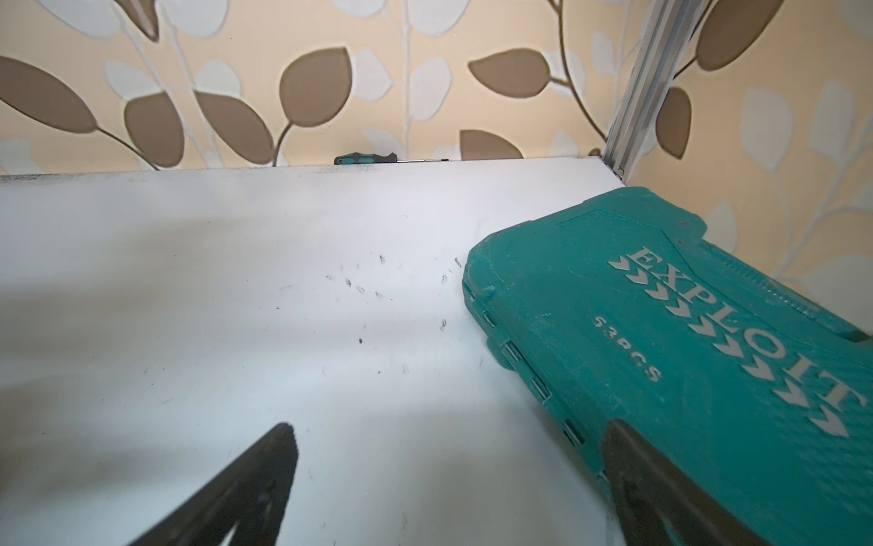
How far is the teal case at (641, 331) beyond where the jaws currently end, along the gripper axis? 75 millimetres.
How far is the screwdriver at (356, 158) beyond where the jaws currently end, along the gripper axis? 392 millimetres.
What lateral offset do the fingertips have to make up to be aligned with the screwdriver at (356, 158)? 128 millimetres to the left.
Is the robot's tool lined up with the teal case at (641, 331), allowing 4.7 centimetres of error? No.
